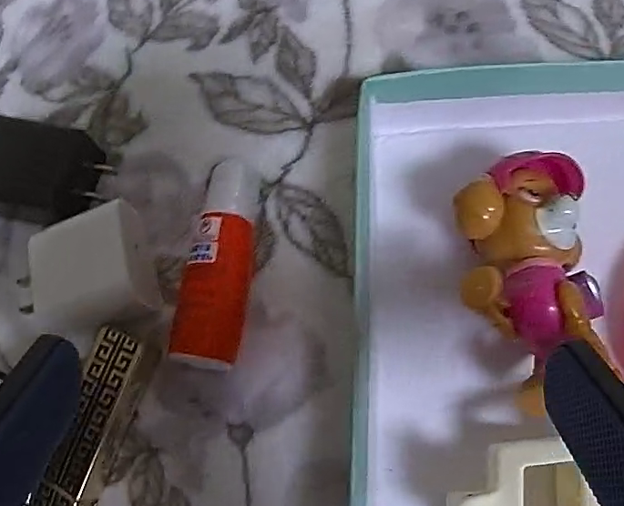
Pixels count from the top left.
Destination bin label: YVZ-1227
Please give distance of the gold patterned case located at (x=93, y=430) from the orange bottle located at (x=211, y=268). Answer in centimetres.
7.3
Answer this for the image: the orange bottle located at (x=211, y=268) closer to the camera than the point at (x=442, y=40)?
yes
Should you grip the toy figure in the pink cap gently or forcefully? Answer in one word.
Gently
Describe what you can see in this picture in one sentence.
A toy dog figure in pink lies in a white box with a teal rim, beside an orange tube with a white cap, a black charger, a white charger and a gold and black patterned object on a floral cloth.
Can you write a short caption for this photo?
A toy figure in a teal-rimmed box next to small household items on a floral cloth.
What's the distance to the white charger located at (x=83, y=268) from the camera position? Answer in centimetres.
18.9
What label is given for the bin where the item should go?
The destination bin label is YVZ-1227.
in the picture how much farther away the black charger located at (x=34, y=166) is than the teal tray located at (x=608, y=73)
Answer in centimetres.
3.5
